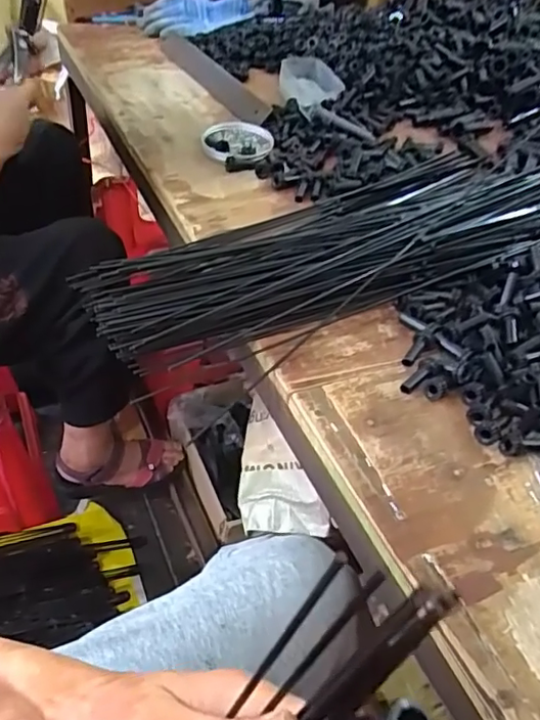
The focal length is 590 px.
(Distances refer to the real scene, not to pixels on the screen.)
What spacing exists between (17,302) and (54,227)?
120 mm

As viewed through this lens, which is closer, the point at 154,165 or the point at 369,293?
the point at 369,293

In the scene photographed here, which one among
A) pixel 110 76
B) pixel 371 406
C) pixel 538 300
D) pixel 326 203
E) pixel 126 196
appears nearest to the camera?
pixel 371 406

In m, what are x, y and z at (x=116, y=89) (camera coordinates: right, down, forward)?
(-0.233, -0.391, 0.886)

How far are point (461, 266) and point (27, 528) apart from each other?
2.872ft

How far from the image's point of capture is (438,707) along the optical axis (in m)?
1.008

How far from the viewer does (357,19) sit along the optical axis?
3.139 ft

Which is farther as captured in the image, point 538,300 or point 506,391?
point 538,300

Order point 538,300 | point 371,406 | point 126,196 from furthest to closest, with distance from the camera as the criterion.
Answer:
1. point 126,196
2. point 538,300
3. point 371,406

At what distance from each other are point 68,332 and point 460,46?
0.712 metres

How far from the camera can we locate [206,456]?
3.705ft

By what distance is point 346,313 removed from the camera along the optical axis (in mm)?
572

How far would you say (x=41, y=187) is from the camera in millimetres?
1095

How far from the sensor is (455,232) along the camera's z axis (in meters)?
0.619

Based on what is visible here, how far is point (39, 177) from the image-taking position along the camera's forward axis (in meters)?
1.080

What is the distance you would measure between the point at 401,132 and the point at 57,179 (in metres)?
0.620

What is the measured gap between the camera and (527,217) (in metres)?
0.654

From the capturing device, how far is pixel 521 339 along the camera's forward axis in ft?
1.793

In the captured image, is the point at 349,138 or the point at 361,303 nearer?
the point at 361,303

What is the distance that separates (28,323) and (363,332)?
1.446 ft

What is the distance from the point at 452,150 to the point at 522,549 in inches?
21.49

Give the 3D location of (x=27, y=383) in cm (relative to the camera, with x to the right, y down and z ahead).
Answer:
(-54.5, 5.3, 124.0)

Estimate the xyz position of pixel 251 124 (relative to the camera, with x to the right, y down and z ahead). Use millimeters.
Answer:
(-33, -300, 807)
